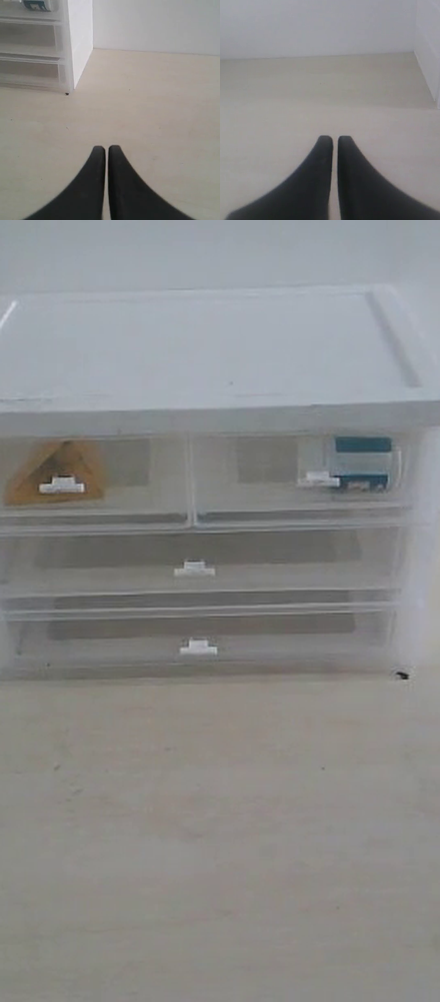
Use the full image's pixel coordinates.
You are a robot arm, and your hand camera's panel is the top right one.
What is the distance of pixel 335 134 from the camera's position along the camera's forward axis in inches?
16.62

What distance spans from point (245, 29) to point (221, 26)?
0.212 feet

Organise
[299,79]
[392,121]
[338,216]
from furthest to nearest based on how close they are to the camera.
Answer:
1. [299,79]
2. [392,121]
3. [338,216]

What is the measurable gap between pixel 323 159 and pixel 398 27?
59.1 cm

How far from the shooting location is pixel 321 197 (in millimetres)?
68

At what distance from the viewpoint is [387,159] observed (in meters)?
0.364

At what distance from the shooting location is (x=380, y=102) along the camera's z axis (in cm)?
47.8

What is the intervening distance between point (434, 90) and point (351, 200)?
0.440 metres

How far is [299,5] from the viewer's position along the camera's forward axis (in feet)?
2.022

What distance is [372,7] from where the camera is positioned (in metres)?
0.595

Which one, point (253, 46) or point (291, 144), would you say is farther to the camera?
point (253, 46)

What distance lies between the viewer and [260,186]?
35.5 cm

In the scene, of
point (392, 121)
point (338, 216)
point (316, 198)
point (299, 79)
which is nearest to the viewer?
point (316, 198)

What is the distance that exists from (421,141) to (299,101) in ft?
0.807

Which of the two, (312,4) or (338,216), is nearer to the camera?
(338,216)

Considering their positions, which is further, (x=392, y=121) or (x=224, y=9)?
(x=224, y=9)

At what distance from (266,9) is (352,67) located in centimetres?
25.8

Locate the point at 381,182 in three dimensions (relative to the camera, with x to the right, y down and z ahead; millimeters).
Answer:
(16, 22, 79)

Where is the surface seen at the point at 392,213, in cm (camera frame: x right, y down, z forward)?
(1.4, 2.3, 5.8)

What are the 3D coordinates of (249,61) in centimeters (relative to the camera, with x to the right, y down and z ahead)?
(-22.1, -13.5, 71.8)

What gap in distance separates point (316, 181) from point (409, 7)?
600mm

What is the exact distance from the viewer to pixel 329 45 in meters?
0.666

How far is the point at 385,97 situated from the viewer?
0.491 m
